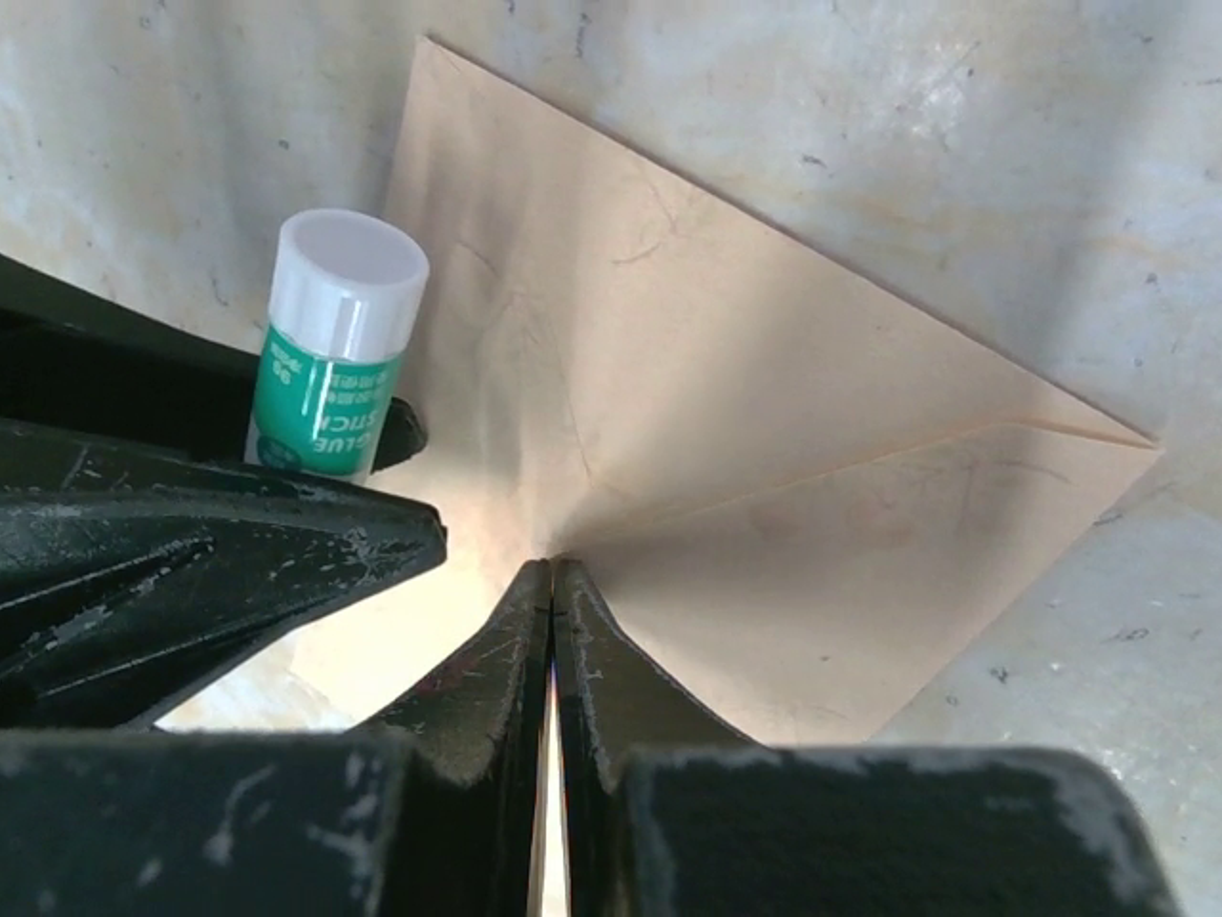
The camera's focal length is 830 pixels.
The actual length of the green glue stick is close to 3.7 centimeters.
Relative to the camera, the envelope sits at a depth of 12.3 centimeters.
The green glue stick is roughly 1.8 centimeters across.
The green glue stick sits 10.4 centimeters from the camera.
